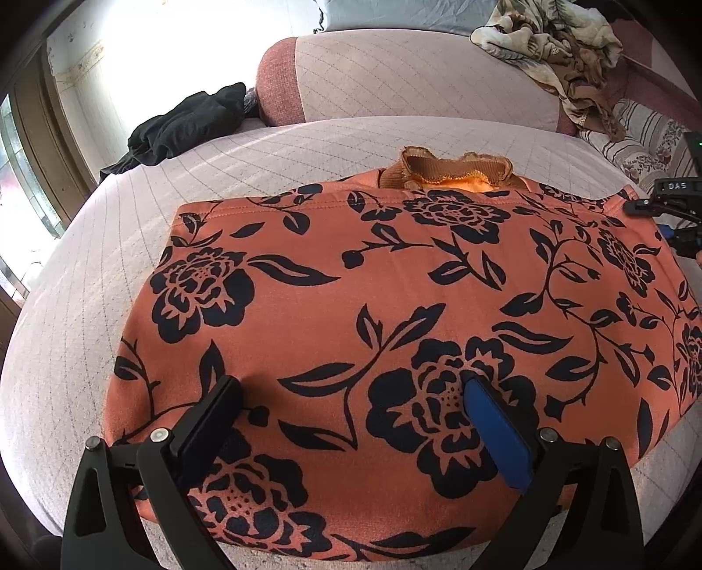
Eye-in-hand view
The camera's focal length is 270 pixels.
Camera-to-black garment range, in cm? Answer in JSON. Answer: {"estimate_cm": 35.5}
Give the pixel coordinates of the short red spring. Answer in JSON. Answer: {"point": null}
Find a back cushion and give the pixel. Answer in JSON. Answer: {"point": [417, 75]}
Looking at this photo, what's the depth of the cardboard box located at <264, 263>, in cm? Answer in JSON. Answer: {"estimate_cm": null}
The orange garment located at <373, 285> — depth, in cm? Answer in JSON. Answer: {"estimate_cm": 13.2}
